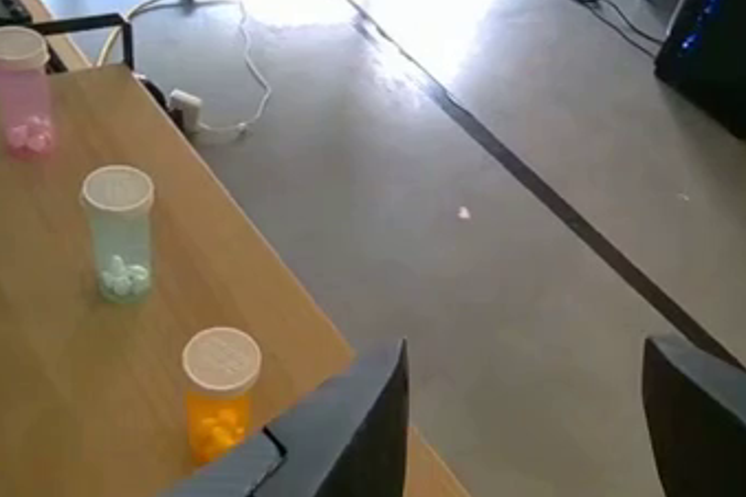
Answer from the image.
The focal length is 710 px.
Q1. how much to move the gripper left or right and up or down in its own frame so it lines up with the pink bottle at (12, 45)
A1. Left by 225 mm, then up by 26 mm.

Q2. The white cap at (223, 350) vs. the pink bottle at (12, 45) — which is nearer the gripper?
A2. The white cap.

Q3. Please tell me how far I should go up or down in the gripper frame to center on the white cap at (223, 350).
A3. Down by 69 mm.

